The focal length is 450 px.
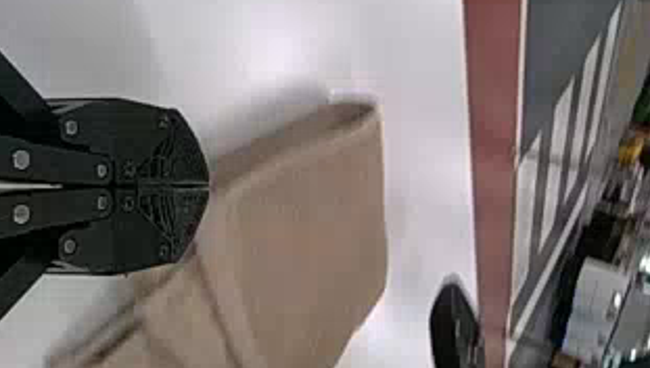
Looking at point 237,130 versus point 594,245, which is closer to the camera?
point 237,130

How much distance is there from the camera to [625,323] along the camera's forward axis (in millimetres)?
6003

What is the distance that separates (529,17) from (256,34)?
10.179 ft

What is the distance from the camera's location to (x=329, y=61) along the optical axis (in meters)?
0.322

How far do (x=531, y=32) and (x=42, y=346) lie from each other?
3.323 metres

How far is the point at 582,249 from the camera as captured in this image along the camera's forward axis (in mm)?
6986

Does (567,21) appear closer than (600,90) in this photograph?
Yes

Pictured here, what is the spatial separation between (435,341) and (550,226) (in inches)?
213.54

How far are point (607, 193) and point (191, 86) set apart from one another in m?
8.653

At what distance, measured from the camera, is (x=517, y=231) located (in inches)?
157.59

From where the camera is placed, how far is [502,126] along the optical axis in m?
3.045

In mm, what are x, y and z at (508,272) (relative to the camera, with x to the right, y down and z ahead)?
(1772, 854, 4221)

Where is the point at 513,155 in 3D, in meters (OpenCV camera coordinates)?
(1.443, -0.218, 3.366)

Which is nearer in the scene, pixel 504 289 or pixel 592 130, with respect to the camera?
pixel 504 289

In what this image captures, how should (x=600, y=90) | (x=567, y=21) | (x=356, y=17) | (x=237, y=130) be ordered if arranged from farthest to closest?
(x=600, y=90), (x=567, y=21), (x=356, y=17), (x=237, y=130)

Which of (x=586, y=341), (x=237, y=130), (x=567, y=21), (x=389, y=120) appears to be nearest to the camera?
(x=237, y=130)

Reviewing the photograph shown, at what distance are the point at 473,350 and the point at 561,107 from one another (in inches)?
170.73

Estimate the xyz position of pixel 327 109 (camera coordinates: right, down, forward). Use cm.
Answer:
(0.2, -5.4, 32.9)

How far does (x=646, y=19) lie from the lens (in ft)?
21.363

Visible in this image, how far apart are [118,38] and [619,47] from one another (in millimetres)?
6889

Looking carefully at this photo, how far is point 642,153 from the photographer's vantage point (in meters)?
8.013

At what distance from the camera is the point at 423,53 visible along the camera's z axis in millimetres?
415

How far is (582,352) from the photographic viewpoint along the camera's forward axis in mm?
6147
